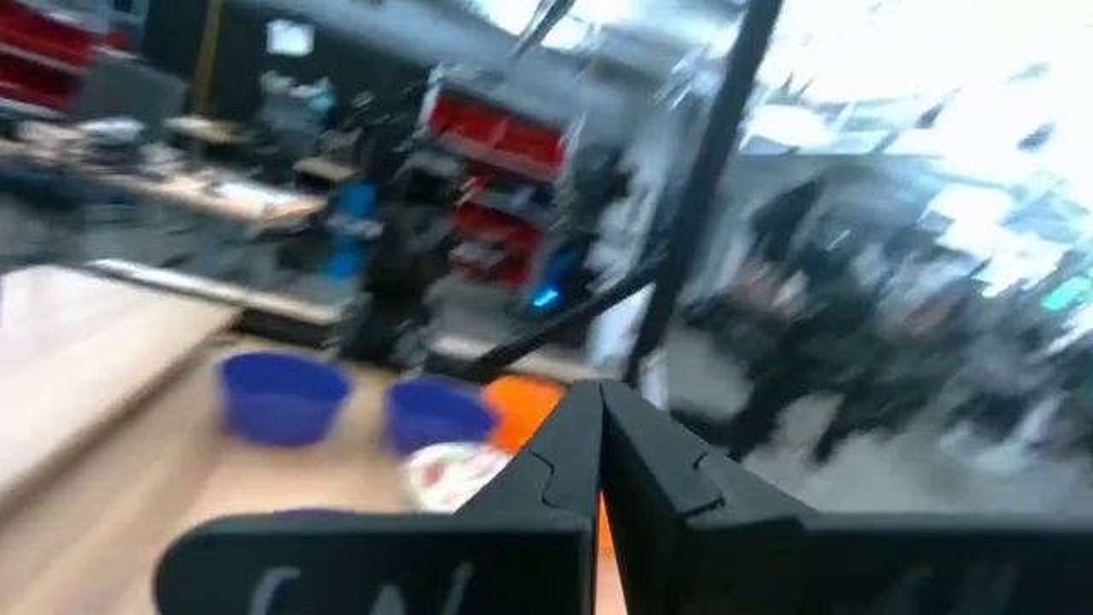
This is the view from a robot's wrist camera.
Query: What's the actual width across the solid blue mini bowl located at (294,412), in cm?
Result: 10.9 centimetres
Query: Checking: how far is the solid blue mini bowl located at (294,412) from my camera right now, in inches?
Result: 18.7 inches
